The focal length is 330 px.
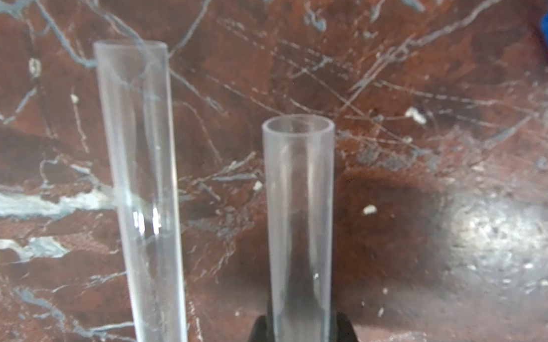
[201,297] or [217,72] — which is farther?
[201,297]

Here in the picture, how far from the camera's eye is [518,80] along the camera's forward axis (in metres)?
0.07

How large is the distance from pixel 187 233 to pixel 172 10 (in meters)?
0.06

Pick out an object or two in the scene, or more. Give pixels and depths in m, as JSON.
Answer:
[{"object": "open test tube", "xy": [297, 209], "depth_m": 0.090}]

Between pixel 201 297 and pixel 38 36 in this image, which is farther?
pixel 201 297

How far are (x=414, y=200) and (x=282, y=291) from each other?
45mm

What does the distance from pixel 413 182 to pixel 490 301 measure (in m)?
0.04

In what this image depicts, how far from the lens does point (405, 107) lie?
7.5 cm

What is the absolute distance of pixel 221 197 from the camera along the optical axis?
0.10 m

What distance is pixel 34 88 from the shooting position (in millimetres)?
99

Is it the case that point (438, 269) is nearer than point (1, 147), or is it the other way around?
point (438, 269)

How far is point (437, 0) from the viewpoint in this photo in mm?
65

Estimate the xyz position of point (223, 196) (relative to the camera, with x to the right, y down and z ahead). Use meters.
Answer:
(-0.014, 0.006, 0.096)

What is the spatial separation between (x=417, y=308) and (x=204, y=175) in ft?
0.23

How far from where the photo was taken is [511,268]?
8.3 cm

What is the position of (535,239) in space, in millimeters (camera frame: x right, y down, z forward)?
(65, 16, 79)

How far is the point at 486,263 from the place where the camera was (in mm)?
84

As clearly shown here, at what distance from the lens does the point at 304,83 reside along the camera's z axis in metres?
0.08
